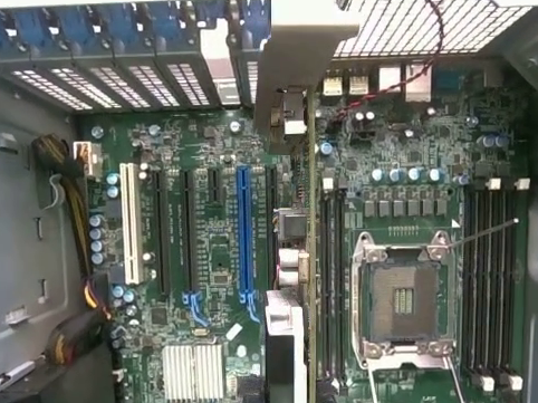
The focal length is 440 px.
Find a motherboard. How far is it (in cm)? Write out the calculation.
Pixel: (197, 211)
Endpoints: (92, 251), (524, 261)
Apparent span = sqrt((524 - 92)^2 + (261 - 251)^2) = 432 px
Physical span: about 32.0 cm
Distance from the camera = focal length * physical span / apparent span = 440 * 32.0 / 432 = 32.6 cm
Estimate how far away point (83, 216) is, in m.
0.314
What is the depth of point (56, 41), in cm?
20.7
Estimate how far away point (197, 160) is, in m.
0.321
